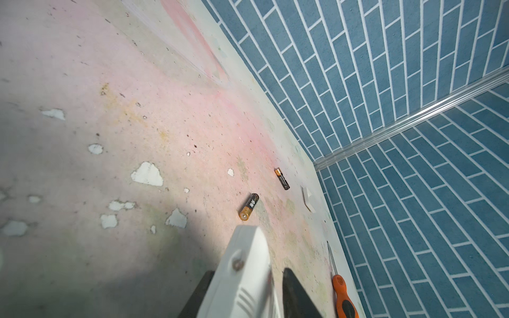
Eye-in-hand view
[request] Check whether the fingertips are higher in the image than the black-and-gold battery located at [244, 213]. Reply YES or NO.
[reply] NO
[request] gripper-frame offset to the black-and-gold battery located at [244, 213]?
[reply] left by 1mm, then down by 32mm, then forward by 90mm
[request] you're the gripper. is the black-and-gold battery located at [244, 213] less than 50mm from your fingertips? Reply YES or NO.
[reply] NO
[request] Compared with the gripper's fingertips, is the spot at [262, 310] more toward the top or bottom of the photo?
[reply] bottom
